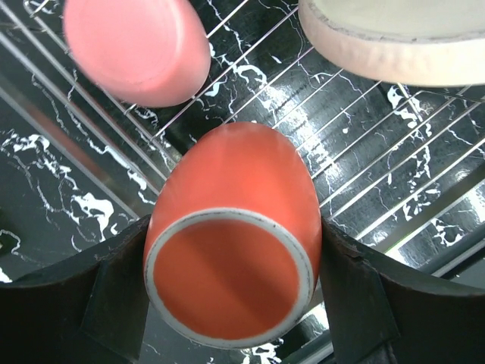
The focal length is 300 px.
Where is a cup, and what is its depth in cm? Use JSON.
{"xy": [140, 48], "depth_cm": 13.1}
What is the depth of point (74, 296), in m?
0.07
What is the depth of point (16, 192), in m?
0.28
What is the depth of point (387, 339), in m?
0.07
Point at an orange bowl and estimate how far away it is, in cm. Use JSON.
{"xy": [231, 259], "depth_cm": 9.5}
